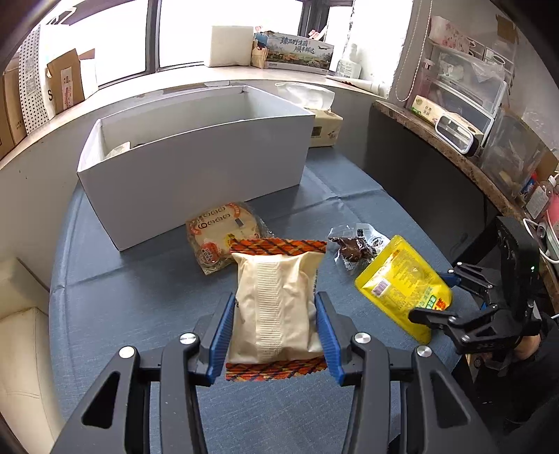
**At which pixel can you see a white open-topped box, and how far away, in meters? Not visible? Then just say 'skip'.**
column 196, row 164, 0.21 metres

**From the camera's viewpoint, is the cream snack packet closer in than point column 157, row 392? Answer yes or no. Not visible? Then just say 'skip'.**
Yes.

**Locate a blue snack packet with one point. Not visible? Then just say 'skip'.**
skip

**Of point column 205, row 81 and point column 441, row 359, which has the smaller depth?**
Point column 441, row 359, it seems.

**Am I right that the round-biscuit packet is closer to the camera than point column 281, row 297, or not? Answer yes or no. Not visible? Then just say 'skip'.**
No.

